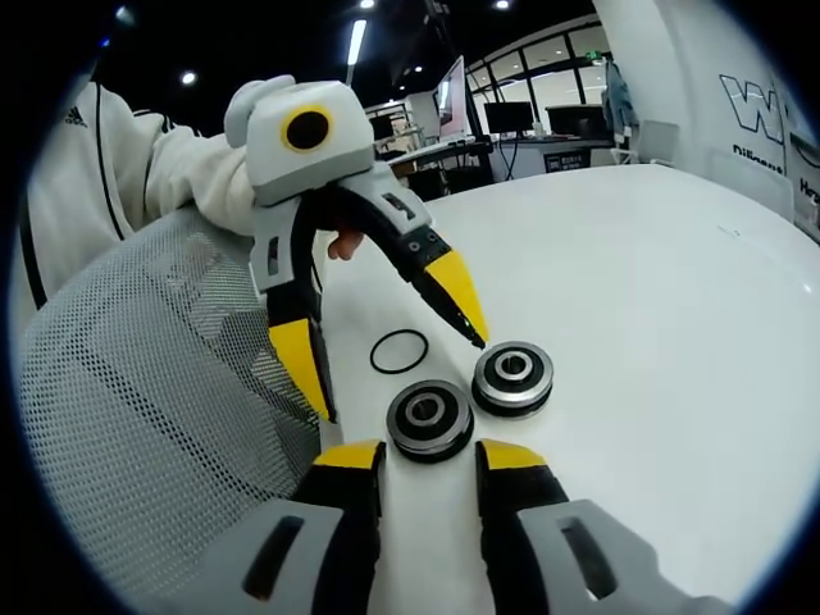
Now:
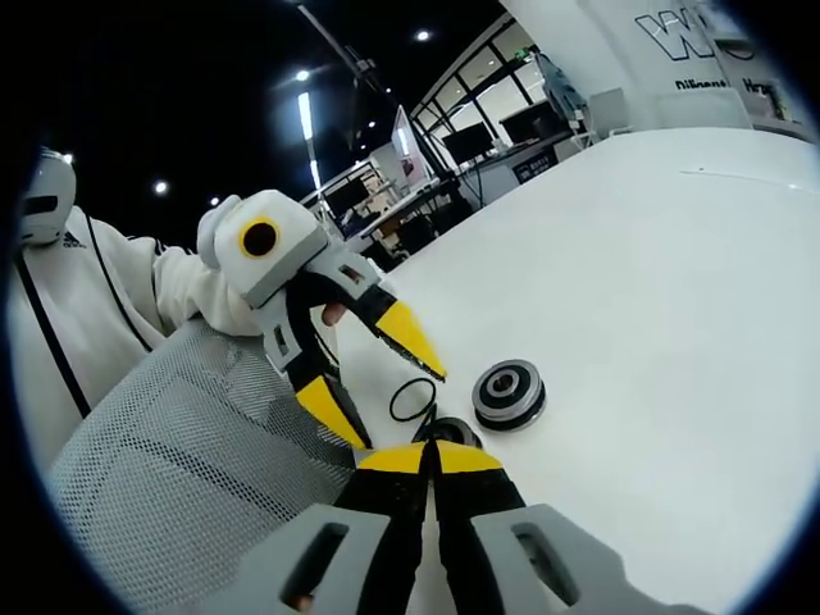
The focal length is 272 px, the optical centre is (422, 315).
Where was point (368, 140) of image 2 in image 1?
[409, 83]
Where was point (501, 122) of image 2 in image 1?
[547, 109]
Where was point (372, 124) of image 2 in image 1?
[418, 69]
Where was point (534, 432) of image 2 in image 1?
[535, 423]
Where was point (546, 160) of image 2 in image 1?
[579, 160]
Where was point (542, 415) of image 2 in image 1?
[545, 408]
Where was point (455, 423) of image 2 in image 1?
[450, 389]
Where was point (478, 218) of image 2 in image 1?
[505, 188]
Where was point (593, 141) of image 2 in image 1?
[632, 161]
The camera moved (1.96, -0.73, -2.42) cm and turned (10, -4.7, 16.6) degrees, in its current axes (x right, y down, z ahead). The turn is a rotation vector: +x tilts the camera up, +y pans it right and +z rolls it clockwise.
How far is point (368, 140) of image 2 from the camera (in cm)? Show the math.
In image 1: (409, 83)
Lens distortion: too large to triangulate
Depth ≈ 405.9 cm
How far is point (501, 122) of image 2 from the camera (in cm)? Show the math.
In image 1: (547, 109)
Lens distortion: too large to triangulate
Depth ≈ 266.6 cm
